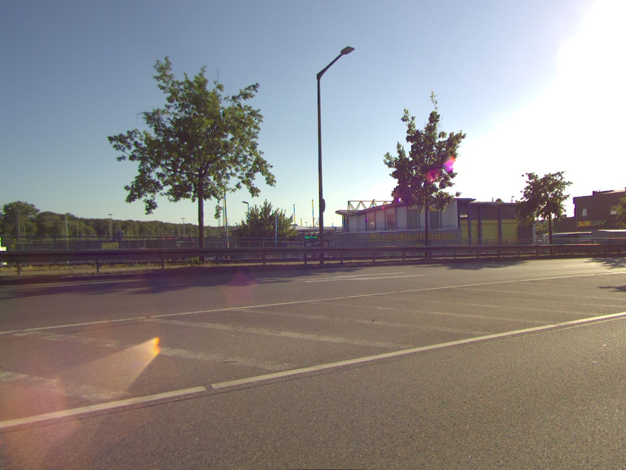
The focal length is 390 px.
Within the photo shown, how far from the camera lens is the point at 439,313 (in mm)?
7154

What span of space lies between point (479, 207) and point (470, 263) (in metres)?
28.3

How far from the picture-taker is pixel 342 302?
26.8 feet

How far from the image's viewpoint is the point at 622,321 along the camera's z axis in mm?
6703

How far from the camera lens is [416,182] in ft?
66.5

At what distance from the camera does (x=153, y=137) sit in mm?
15261

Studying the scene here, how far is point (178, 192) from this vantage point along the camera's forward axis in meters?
15.4

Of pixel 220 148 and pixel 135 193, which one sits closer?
pixel 135 193

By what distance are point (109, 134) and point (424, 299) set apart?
1209 cm

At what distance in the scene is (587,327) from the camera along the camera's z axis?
624 centimetres

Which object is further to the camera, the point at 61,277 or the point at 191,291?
the point at 61,277

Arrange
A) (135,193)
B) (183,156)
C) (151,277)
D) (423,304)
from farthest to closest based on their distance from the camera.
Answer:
(183,156) → (135,193) → (151,277) → (423,304)

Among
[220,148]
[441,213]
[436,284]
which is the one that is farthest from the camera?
[441,213]

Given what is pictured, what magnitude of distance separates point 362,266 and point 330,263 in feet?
5.11

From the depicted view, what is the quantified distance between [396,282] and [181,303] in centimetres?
613

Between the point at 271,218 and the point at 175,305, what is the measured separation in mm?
33004

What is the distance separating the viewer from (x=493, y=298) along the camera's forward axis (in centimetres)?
882

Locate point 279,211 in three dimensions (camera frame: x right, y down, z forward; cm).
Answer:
(-350, -242, 4109)

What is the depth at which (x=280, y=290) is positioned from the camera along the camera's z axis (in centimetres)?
968

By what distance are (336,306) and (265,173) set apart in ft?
31.1

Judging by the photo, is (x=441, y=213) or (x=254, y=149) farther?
(x=441, y=213)

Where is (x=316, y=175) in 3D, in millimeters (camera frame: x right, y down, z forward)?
(190, -2634, 17791)

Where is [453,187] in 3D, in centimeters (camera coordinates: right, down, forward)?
(807, -259, 2175)
